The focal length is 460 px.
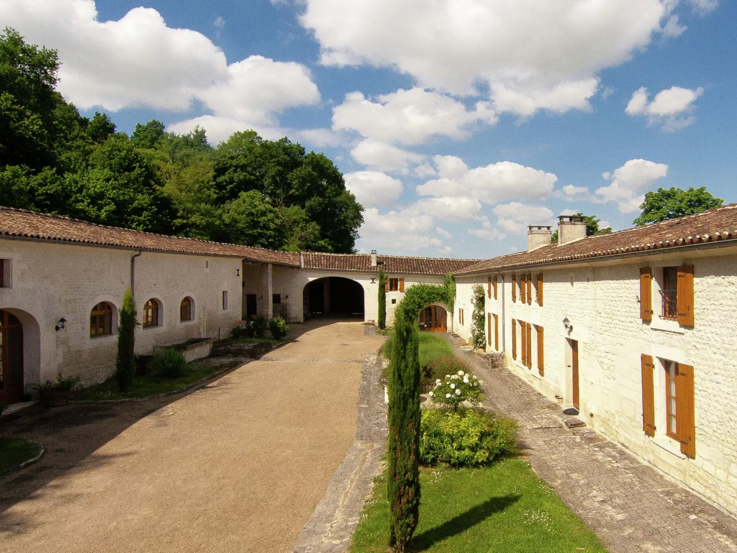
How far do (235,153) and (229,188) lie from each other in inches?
222

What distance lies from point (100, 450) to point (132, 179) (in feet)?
84.8

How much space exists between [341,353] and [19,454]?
1378 cm

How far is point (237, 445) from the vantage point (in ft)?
31.5

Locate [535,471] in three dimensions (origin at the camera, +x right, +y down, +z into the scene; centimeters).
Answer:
(294, 344, 806)

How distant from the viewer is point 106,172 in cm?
2833

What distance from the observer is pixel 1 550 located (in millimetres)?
5627

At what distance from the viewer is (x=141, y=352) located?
16.0 m

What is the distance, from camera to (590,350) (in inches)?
414

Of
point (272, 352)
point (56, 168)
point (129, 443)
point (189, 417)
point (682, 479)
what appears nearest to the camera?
point (682, 479)

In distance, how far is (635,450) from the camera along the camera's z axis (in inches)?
335

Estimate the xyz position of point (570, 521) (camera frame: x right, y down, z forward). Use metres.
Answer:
(2.74, 3.33, 6.19)

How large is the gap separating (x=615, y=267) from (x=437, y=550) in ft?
22.1

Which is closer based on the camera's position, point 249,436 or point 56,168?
point 249,436

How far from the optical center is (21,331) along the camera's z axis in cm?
1165

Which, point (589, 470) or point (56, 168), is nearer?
point (589, 470)

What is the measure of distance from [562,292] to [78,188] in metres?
26.5

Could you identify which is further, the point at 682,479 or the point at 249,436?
the point at 249,436

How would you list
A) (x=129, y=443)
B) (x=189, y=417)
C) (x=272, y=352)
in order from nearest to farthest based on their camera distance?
(x=129, y=443)
(x=189, y=417)
(x=272, y=352)

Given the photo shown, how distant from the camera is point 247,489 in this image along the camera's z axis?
24.8 feet

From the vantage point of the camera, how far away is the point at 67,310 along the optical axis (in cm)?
1242

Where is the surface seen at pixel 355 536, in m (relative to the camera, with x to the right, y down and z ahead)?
(-0.18, 3.40, 6.01)

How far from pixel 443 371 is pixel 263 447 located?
19.8 ft
